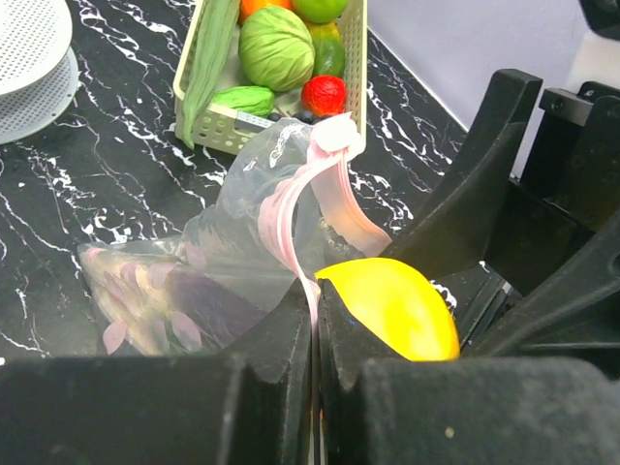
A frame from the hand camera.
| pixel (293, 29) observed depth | 493 millimeters |
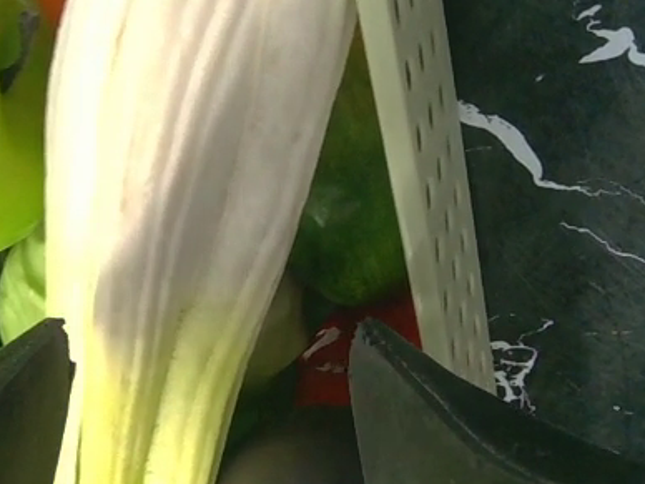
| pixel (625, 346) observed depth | 243 millimeters |
